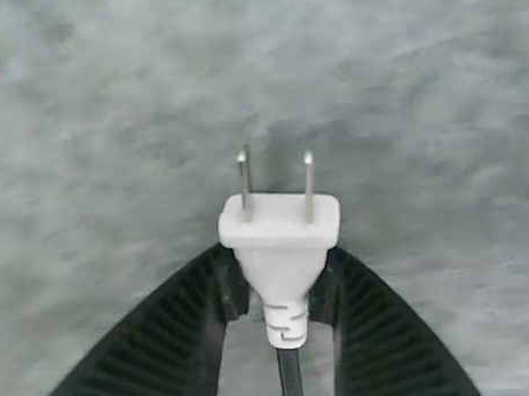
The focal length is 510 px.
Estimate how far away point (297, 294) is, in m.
0.114
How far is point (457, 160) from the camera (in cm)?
10.6
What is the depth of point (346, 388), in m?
0.086
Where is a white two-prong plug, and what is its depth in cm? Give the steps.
Pixel: (278, 222)
Edge pixels: (218, 226), (325, 260)
Apparent size = sqrt((325 - 218)^2 + (260 - 226)^2) = 112 px
Actual size: about 2.3 cm
Distance = focal length * actual size / apparent size = 510 * 2.3 / 112 = 10.5 cm
